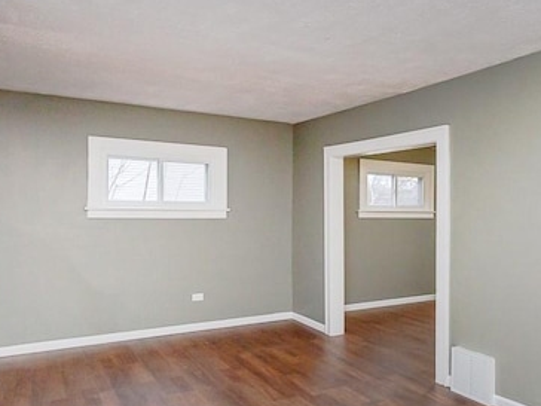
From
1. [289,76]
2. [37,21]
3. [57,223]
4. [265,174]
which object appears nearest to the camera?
[37,21]

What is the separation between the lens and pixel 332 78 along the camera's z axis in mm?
3898

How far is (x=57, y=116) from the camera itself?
504cm

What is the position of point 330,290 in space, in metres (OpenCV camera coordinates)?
(0.69, 0.99, 5.33)

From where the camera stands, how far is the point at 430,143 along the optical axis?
3943mm

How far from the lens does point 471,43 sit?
2973 mm

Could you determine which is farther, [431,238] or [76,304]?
[431,238]

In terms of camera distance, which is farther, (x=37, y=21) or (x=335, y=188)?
(x=335, y=188)

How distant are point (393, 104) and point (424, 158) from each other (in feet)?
9.48

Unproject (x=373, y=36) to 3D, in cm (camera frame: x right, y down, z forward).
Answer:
(65, -103, 296)

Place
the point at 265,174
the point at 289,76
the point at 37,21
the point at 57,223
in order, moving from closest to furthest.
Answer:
the point at 37,21 < the point at 289,76 < the point at 57,223 < the point at 265,174

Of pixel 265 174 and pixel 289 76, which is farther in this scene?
pixel 265 174

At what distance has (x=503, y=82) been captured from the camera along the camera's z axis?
3300 mm

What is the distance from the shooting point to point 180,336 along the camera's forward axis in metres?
5.37

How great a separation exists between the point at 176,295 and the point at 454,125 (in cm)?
347

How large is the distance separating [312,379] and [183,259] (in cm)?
222

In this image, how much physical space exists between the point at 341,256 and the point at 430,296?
92.8 inches

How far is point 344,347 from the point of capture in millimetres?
4842

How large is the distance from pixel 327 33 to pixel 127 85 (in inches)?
85.1

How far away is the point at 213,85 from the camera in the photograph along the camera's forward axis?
4.31m

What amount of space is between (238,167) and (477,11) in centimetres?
367

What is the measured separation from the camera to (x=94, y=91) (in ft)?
15.5

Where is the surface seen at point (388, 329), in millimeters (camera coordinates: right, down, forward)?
(1398, 1488, 5485)
